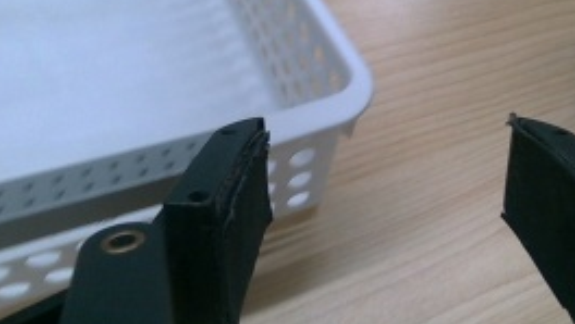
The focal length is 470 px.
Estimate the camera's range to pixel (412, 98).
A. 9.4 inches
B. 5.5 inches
A

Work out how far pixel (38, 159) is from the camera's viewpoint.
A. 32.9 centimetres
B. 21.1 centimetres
B

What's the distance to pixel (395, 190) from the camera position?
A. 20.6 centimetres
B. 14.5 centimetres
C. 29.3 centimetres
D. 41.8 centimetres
A

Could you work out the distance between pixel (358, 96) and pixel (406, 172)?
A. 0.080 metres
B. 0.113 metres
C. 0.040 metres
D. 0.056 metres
A

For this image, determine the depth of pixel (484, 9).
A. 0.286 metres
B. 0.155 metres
A

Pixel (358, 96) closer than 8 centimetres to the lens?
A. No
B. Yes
A

